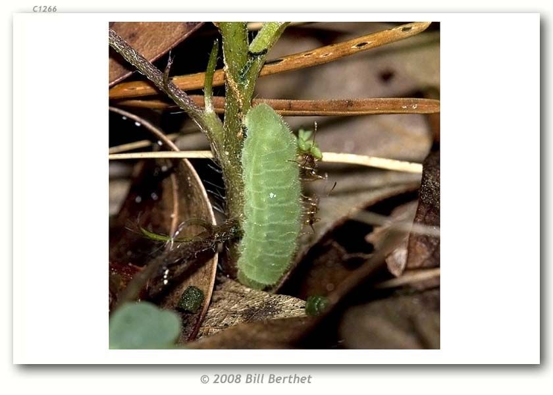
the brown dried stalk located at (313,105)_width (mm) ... 1
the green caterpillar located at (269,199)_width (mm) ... 5
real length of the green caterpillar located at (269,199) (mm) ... 15
